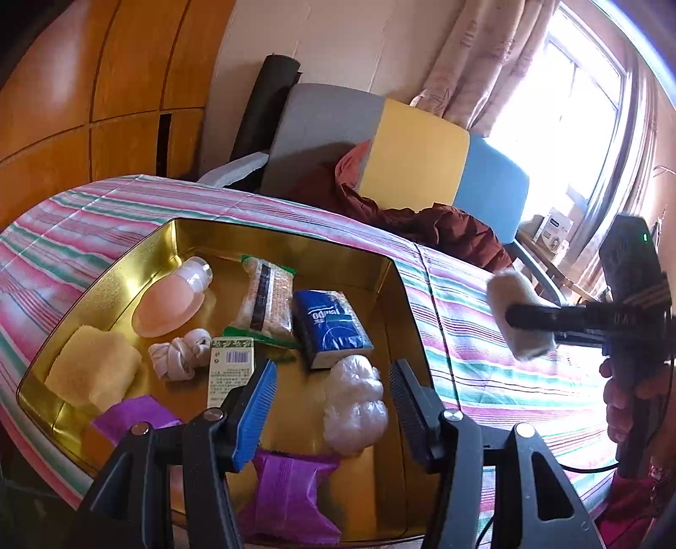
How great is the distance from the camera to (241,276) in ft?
0.95

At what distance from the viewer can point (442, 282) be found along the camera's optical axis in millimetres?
407

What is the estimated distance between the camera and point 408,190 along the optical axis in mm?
927

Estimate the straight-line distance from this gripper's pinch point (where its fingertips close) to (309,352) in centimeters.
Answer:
7.5

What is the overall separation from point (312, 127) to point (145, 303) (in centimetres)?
94.6

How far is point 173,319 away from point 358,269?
21.1cm

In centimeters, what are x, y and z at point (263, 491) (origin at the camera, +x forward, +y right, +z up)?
(10.0, -3.5, -9.9)

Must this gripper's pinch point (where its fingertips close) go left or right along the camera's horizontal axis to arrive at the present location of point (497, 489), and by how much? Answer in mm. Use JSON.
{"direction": "right", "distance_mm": 53}

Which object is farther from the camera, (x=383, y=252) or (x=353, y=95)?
(x=353, y=95)

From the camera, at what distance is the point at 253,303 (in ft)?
0.67

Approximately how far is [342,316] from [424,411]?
151mm

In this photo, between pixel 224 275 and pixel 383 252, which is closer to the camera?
pixel 224 275

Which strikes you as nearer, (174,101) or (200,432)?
(200,432)

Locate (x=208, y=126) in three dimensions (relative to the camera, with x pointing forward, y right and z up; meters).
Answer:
(1.059, -0.660, 0.901)

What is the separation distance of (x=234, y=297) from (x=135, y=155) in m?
0.95

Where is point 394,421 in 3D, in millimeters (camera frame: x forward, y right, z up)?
(190, 51, -103)

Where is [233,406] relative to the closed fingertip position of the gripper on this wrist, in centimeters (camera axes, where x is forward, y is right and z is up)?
(-4.8, -3.5, -0.5)

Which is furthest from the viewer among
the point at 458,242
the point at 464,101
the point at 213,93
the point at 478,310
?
the point at 213,93

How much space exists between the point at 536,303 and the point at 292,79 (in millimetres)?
1233

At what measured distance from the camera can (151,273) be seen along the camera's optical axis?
245mm

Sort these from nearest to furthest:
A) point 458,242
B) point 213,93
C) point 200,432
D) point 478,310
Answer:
point 200,432 < point 478,310 < point 458,242 < point 213,93

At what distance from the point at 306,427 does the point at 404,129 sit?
3.394 ft

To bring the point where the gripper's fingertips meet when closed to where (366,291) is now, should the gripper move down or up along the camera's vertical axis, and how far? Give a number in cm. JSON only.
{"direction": "up", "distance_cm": 3.9}

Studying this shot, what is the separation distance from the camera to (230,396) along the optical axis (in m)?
0.09

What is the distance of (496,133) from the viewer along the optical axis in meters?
1.00

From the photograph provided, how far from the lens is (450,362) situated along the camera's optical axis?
259 millimetres

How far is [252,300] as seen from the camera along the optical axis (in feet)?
0.68
